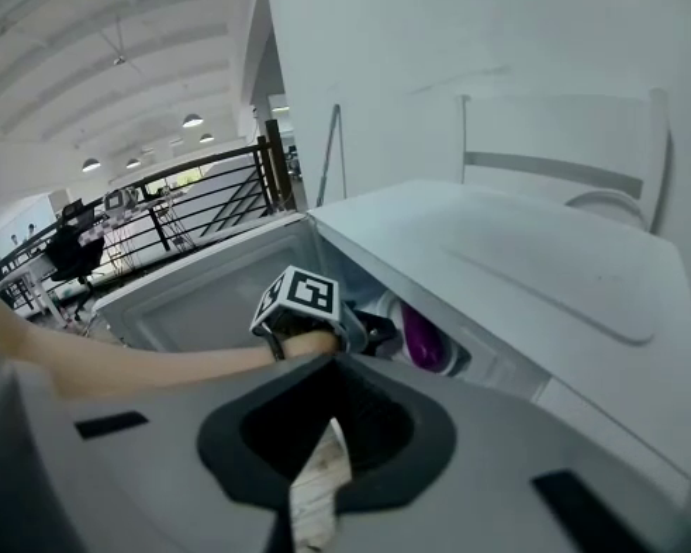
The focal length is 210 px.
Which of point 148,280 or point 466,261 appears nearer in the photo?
point 466,261

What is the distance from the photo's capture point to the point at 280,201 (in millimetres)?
2509

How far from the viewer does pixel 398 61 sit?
36.4 centimetres

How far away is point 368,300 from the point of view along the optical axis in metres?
0.437

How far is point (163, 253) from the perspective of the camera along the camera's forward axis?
194.1 centimetres

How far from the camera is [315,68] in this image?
669 millimetres

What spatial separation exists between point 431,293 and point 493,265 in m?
0.060

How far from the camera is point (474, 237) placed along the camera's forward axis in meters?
0.186

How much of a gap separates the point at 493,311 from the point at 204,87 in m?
5.950

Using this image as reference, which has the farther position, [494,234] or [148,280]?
[148,280]

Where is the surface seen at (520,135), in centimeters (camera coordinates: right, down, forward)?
(28.3, -21.2, 23.9)

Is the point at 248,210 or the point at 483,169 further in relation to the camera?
the point at 248,210

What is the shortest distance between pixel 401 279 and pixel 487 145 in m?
0.340

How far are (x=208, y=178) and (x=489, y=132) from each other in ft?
8.513

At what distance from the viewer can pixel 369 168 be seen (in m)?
0.681

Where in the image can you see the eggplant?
[424, 338]

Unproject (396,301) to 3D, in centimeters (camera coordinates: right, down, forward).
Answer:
(9.9, 5.0, 41.4)

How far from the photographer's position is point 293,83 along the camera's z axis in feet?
2.996
